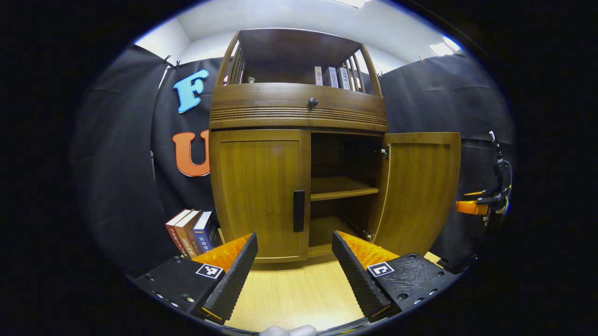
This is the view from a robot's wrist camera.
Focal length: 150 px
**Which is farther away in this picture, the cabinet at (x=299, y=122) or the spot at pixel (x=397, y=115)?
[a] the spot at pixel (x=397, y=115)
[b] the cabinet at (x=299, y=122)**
a

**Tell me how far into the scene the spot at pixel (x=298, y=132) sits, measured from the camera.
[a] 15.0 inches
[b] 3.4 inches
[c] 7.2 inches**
a

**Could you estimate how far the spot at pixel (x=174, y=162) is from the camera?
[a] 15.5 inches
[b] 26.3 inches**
b

